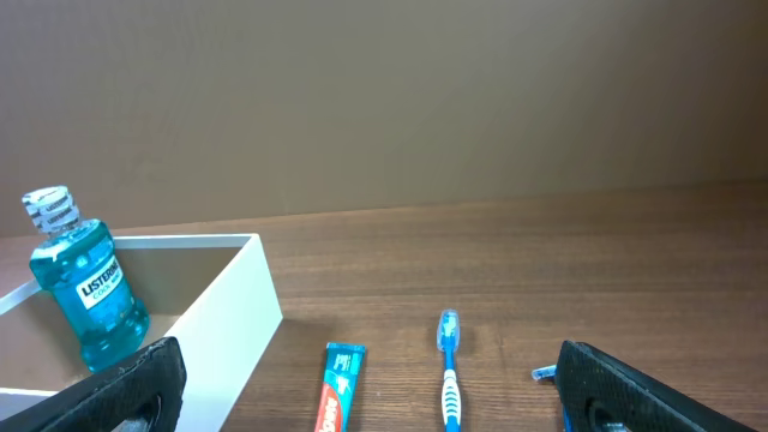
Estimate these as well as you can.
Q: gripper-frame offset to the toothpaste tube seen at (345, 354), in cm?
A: left by 3.2 centimetres / down by 17.8 centimetres / forward by 18.4 centimetres
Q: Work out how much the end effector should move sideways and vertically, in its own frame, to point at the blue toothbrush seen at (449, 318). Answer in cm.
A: right by 6.0 centimetres / down by 15.5 centimetres
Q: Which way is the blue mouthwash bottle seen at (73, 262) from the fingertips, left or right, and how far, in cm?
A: left by 25.4 centimetres
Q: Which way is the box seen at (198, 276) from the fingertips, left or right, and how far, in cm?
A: left by 18.3 centimetres
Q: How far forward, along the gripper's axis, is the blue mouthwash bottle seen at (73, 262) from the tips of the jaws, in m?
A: about 0.199 metres
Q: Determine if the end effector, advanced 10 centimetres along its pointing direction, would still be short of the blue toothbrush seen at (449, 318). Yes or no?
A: yes
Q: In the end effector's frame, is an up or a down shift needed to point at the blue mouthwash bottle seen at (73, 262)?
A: down
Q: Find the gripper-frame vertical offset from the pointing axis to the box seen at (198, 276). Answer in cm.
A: down by 14.5 centimetres
